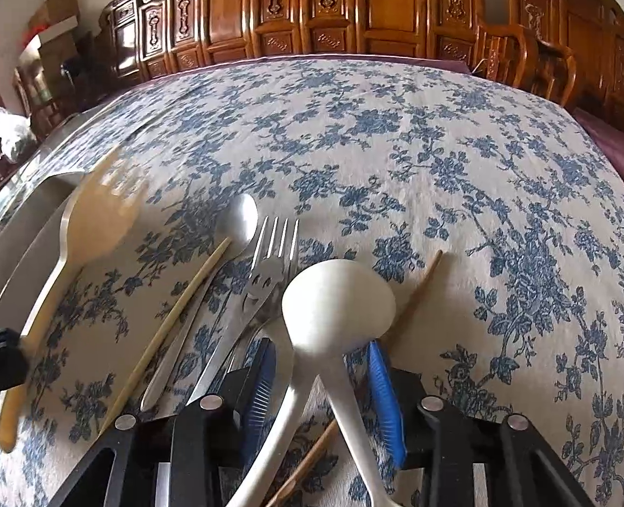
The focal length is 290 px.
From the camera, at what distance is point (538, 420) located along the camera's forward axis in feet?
0.306

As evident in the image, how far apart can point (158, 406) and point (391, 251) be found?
157 mm

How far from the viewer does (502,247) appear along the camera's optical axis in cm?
16.3

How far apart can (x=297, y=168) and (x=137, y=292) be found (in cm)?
15.1

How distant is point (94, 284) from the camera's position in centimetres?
17.8

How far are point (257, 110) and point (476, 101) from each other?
295 mm

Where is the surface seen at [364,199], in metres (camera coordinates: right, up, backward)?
(0.036, 0.038, -0.199)

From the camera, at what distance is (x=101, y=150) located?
0.351 m

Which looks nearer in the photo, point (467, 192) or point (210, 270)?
point (210, 270)

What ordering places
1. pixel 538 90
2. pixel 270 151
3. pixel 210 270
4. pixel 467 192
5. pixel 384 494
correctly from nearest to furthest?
1. pixel 384 494
2. pixel 210 270
3. pixel 467 192
4. pixel 270 151
5. pixel 538 90

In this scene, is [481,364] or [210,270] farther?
[210,270]

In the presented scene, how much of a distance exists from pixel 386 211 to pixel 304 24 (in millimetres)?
1145

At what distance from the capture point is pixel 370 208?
193mm

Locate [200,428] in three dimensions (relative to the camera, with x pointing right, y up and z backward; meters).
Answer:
(-0.029, -0.043, -0.060)

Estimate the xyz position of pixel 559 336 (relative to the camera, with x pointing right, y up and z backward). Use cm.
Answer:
(14.3, -4.4, -11.8)

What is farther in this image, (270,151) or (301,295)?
(270,151)

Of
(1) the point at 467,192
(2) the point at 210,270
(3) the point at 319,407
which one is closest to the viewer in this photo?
(3) the point at 319,407

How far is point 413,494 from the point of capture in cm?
8.6

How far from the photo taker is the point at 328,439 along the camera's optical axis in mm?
105

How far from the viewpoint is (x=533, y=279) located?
0.474ft

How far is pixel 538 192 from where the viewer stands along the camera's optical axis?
196mm

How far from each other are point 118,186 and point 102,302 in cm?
15.8

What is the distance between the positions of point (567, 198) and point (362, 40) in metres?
1.046
